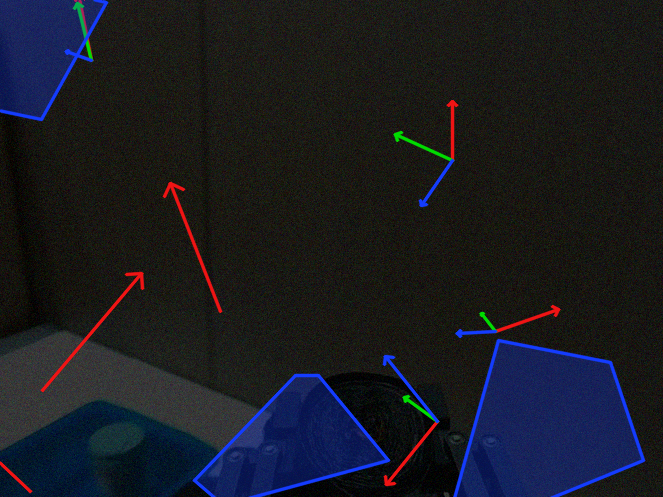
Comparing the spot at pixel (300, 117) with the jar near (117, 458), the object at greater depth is the spot at pixel (300, 117).
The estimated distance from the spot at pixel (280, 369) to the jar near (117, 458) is 8.9in.
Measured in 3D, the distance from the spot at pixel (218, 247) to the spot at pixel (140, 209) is 5.5in.
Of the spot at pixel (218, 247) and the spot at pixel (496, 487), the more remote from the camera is the spot at pixel (218, 247).
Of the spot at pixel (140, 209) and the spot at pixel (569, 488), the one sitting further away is the spot at pixel (140, 209).
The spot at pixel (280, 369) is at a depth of 24.9in.
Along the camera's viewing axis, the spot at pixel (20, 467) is 18.6in out.
